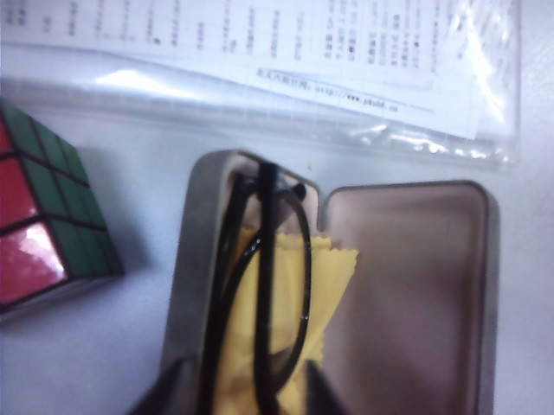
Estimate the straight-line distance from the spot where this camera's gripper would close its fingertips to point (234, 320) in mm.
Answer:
21

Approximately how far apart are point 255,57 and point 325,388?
136 millimetres

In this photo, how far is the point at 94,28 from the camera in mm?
162

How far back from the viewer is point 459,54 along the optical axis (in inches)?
7.20

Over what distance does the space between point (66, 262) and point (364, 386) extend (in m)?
0.105

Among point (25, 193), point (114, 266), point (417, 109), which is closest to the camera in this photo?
point (25, 193)

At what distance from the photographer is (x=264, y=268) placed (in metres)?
0.116

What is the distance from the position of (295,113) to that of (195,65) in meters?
0.047

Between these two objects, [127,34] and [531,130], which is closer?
[127,34]

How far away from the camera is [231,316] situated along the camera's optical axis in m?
0.115

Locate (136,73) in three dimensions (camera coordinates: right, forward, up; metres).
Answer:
(-0.062, 0.164, 0.056)

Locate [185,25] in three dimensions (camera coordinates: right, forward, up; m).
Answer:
(-0.042, 0.166, 0.077)

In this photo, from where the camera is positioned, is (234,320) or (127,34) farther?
(127,34)

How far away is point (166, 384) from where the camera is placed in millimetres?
81

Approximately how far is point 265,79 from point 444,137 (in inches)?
3.38

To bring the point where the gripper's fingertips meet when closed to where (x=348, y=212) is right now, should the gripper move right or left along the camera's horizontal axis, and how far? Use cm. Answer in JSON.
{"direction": "right", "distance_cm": 3.5}

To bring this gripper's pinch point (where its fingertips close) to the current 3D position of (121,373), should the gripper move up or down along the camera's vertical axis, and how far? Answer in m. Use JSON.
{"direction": "down", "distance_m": 0.027}

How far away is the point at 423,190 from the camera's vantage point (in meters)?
0.135

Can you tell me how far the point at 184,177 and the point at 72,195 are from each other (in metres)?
0.045

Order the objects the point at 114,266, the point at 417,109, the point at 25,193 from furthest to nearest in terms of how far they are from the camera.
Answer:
the point at 417,109 > the point at 114,266 > the point at 25,193

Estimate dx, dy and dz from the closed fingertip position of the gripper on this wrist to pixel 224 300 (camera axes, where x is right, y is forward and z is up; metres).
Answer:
(-0.008, 0.016, 0.012)

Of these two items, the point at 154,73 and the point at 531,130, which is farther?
the point at 531,130

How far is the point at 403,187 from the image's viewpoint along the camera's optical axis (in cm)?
14.2

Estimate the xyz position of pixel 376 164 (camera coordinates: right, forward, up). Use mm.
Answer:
(42, 178, 20)

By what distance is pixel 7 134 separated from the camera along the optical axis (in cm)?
10.7

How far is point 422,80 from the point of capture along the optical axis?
17.9cm

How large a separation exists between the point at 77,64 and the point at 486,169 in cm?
18.6
